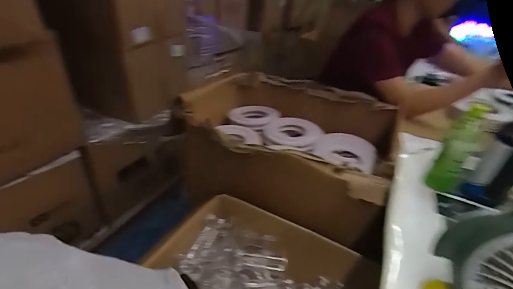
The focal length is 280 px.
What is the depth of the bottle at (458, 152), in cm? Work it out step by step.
Opposite edges: (481, 102), (437, 191)
True span ~ 21.3 cm
Span in the image = sqrt((481 - 437)**2 + (191 - 102)**2) = 99 px
Depth = focal length * true span / span in the image = 280 * 21.3 / 99 = 60.2 cm
